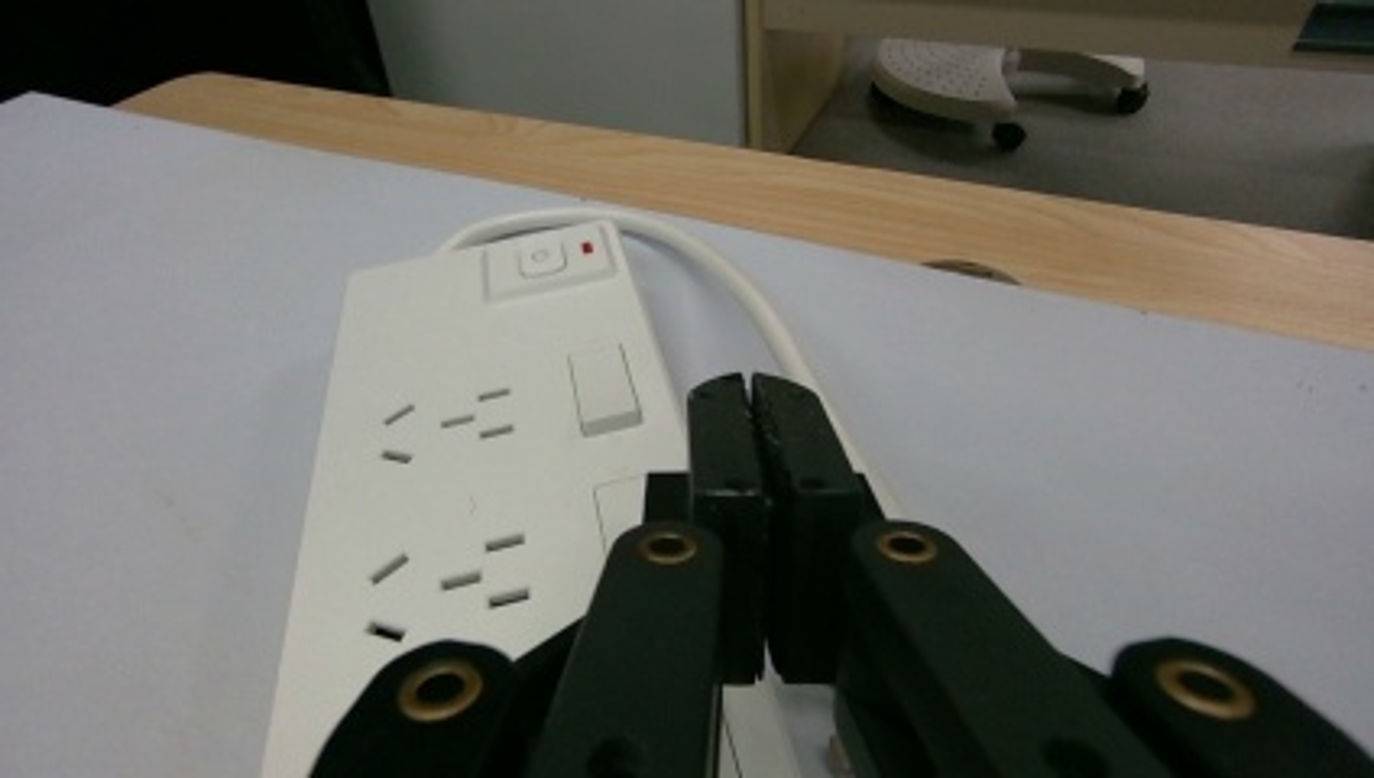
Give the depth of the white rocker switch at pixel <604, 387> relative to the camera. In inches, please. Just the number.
6.6
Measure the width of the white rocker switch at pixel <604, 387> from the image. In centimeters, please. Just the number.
1.2
